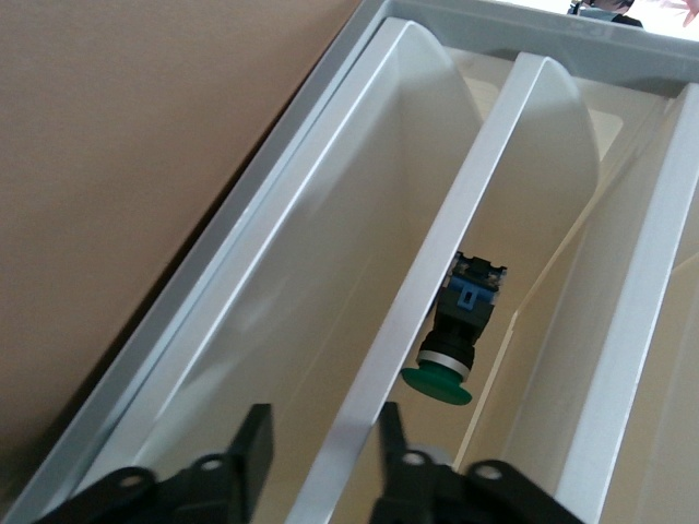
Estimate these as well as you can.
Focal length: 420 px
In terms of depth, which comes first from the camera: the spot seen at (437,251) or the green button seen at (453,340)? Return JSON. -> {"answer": "spot seen at (437,251)"}
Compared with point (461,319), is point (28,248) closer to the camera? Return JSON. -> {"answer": true}
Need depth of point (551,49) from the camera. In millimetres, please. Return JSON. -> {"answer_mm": 181}
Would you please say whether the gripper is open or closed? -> The gripper is open, with its two black fingers apart.
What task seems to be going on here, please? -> The gripper seems to be picking a push button from a divided bin, or has just placed it there.
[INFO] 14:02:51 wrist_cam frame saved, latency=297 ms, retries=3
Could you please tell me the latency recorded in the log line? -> The recorded latency is 297 ms.
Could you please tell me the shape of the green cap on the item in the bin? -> Round and flat
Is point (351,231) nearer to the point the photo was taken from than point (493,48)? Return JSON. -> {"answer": false}
